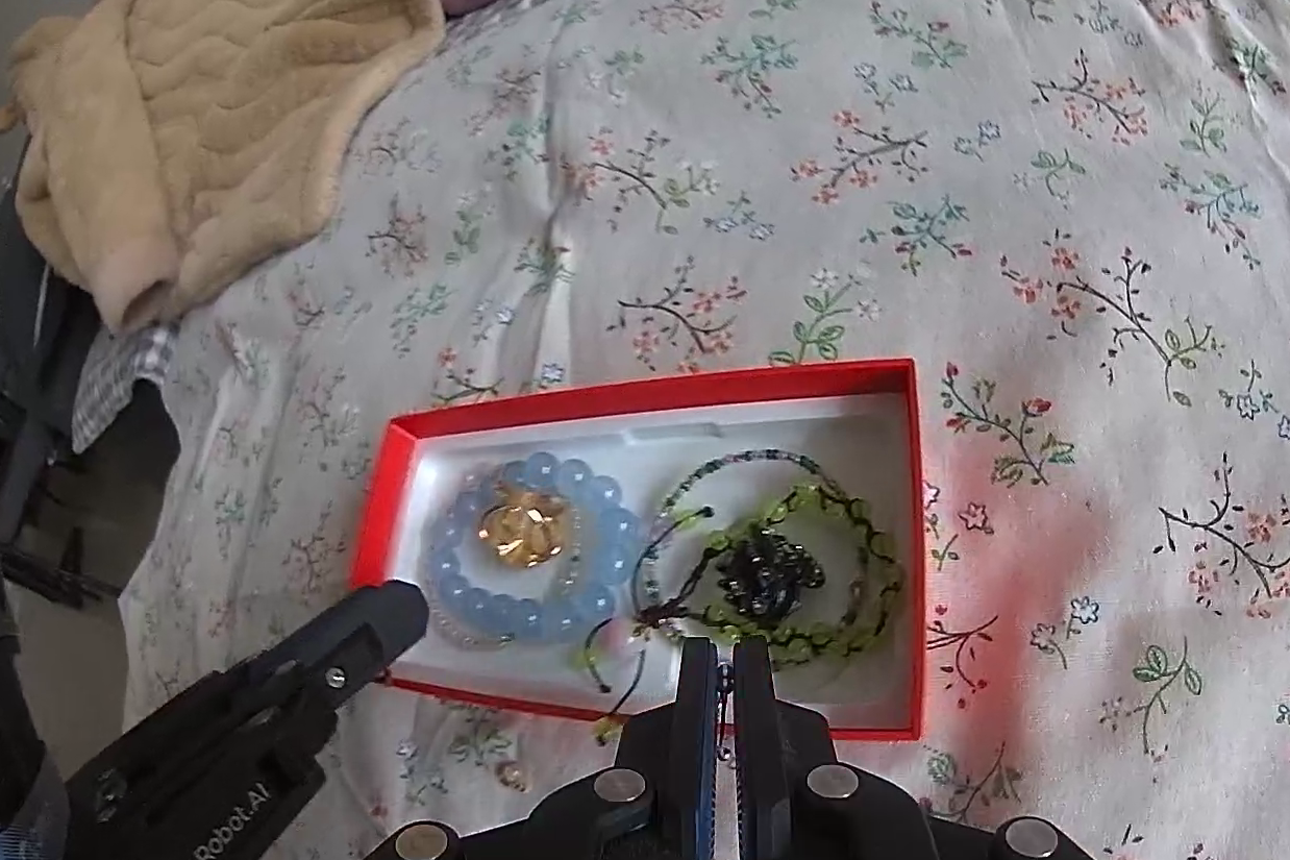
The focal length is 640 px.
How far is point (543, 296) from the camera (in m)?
0.272
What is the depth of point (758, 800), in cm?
7.7
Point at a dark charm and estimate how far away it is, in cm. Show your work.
Location: (766, 572)
Endpoints: (732, 609), (798, 545)
Size in pixels = sqrt((798 - 732)^2 + (609 - 545)^2) = 92 px
True size: about 2.3 cm
Distance = focal length * true size / size in pixels = 640 * 2.3 / 92 = 16.0 cm
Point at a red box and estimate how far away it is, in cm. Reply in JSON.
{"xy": [870, 394], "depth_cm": 16.8}
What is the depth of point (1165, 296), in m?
0.182
